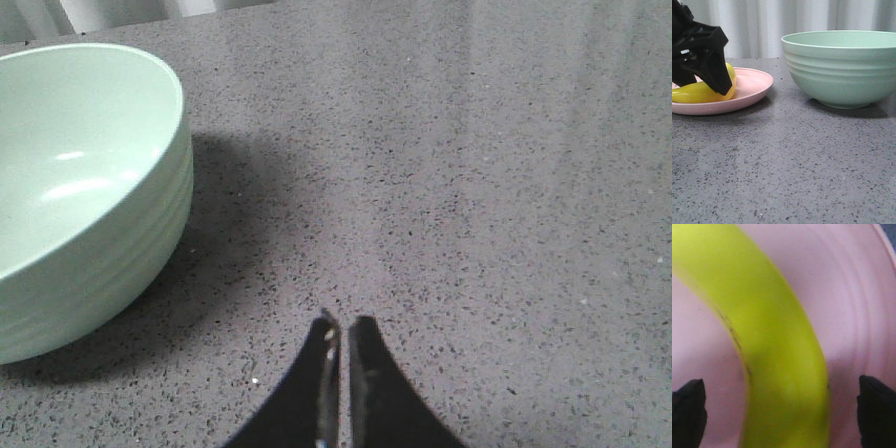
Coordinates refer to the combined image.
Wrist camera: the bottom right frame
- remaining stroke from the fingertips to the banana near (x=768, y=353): 17 millimeters
